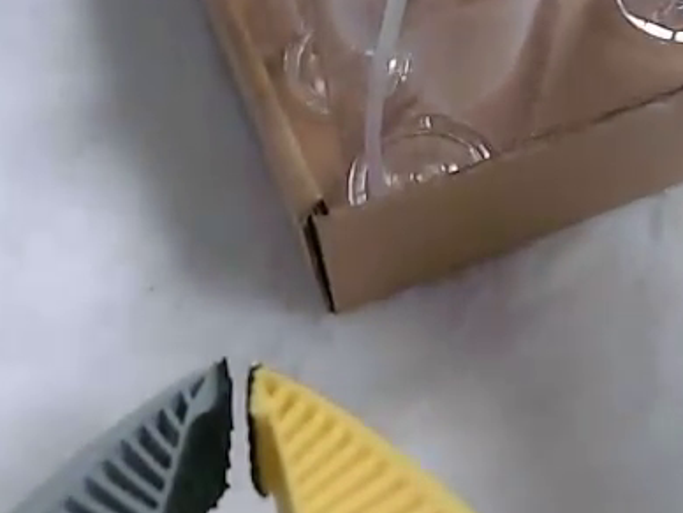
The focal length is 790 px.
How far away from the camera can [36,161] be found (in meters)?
0.23

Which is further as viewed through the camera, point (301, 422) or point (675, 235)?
point (675, 235)

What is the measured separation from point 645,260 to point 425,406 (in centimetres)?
6.6

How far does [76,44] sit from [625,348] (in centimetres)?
18.8

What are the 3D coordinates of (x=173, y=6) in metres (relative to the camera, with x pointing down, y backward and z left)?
(-0.083, -0.258, 0.055)

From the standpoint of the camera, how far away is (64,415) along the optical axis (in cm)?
20.0

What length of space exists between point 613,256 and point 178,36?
0.15m

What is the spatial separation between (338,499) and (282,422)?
21 millimetres

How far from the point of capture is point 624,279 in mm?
202

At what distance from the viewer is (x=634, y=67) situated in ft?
0.77

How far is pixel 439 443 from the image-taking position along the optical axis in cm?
19.0

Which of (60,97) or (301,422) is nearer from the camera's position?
(301,422)

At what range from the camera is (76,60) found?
250 mm

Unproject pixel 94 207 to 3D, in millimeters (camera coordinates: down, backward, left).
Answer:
(-14, -227, 72)

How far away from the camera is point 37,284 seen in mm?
218

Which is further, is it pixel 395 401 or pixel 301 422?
pixel 395 401

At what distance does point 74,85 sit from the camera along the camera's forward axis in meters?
0.25

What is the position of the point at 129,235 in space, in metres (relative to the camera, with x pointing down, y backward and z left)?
(-0.006, -0.222, 0.060)

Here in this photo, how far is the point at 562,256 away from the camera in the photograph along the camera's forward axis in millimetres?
208

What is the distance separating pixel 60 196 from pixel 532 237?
5.27 inches
